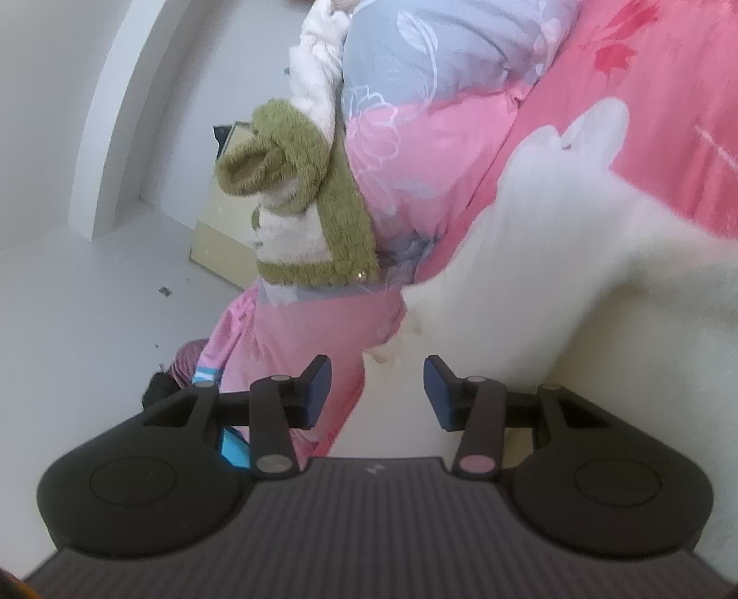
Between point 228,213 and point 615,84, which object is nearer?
point 615,84

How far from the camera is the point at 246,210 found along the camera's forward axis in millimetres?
2231

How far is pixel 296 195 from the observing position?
39.7 centimetres

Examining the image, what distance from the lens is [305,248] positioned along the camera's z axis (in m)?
0.433

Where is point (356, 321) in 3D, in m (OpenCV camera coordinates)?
(-0.027, 0.046, 0.466)

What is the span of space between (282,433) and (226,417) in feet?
0.090

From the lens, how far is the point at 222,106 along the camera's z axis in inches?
92.77

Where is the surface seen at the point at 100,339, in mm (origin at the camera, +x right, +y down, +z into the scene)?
(-1627, 309, 1539)

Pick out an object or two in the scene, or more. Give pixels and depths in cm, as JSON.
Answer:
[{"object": "green-and-cream knit sweater", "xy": [318, 207], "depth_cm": 41.3}]

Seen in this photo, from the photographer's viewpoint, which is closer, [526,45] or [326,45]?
[526,45]

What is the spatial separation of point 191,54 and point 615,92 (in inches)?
124.28

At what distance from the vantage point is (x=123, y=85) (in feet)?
5.237

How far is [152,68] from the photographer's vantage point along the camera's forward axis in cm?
174.2

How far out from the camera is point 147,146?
235.9 centimetres

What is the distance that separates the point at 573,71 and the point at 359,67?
0.802ft

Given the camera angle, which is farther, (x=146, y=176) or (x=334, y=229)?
(x=146, y=176)

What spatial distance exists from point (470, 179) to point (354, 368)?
291mm

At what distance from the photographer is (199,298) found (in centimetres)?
227.5
